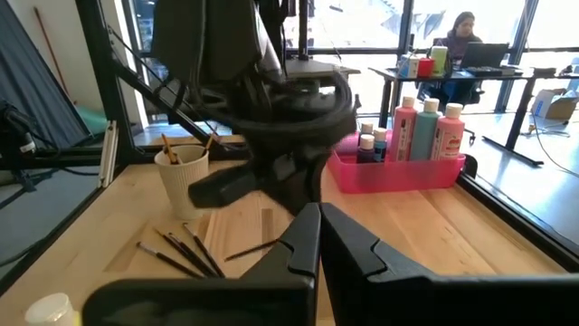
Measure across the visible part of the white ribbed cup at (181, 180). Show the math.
Real size ≈ 12.2 cm
Opposite edges: (181, 146), (181, 218)
Size in the image = 218 - 146 = 72 px
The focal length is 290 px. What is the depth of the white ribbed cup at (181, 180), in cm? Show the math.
Distance = focal length · real size / size in the image = 290 · 12.2 / 72 = 49.1 cm
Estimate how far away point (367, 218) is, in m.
0.499
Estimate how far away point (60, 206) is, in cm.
201.0
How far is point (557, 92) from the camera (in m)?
3.489
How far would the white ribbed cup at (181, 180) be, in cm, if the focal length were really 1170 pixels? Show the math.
Distance = focal length · real size / size in the image = 1170 · 12.2 / 72 = 198.2 cm
